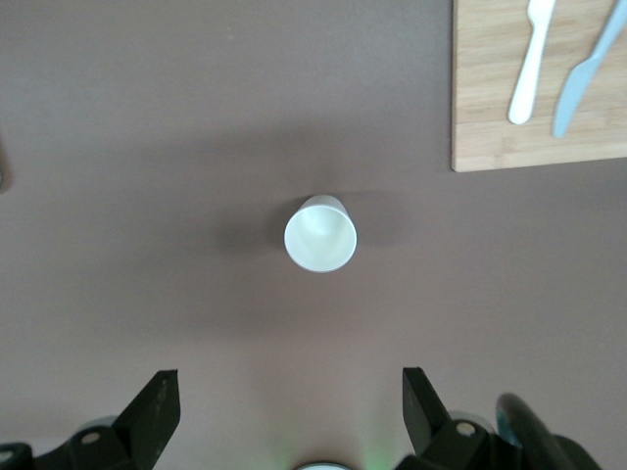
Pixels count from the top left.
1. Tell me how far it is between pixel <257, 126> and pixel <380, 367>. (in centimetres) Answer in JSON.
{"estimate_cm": 38.1}
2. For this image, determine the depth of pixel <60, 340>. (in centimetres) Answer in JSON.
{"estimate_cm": 57.4}
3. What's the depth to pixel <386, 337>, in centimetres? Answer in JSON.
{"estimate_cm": 54.1}
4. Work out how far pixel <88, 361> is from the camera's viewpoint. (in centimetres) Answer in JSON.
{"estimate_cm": 58.6}
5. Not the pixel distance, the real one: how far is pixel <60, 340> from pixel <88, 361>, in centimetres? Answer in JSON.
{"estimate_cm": 5.3}
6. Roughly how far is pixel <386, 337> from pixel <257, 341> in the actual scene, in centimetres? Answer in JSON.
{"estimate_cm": 18.7}
